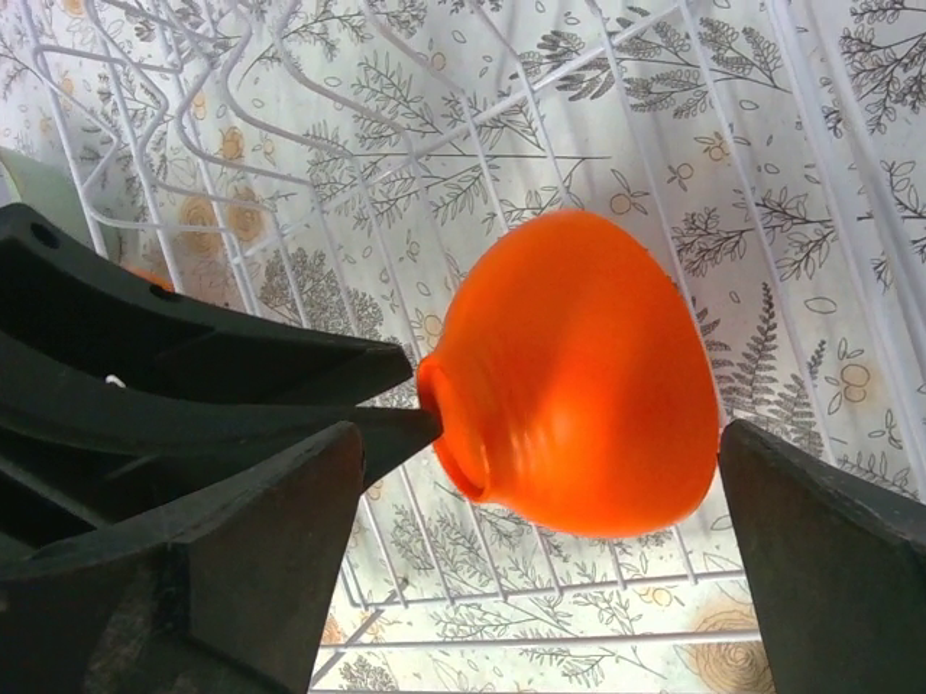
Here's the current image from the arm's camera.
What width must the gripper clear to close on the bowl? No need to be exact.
0.08 m
